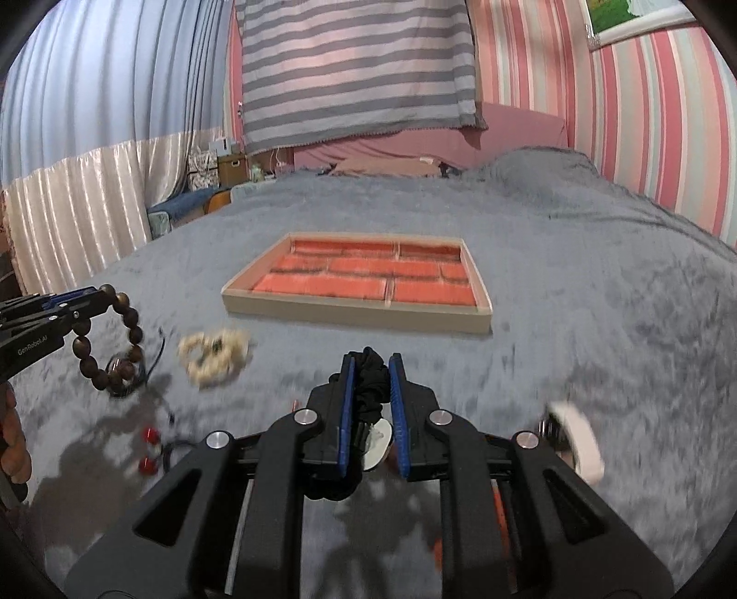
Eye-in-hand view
Query: Out of the spot at pixel 412,163 and the black scrunchie at pixel 370,382, which one is the farther away?
Result: I think the spot at pixel 412,163.
Query: Out of the tray at pixel 356,313 and the grey plush blanket at pixel 576,285, which one is the farther away?
Result: I think the grey plush blanket.
Query: Out of the spot at pixel 344,229 and the spot at pixel 366,62, which one is the farther away?
Result: I think the spot at pixel 366,62.
Query: Out of the spot at pixel 490,412 and the spot at pixel 252,446, which one is the farther away?
Result: I think the spot at pixel 490,412.
Query: Out of the spot at pixel 199,166 and the spot at pixel 405,397, which one is the farther away?
Result: I think the spot at pixel 199,166.
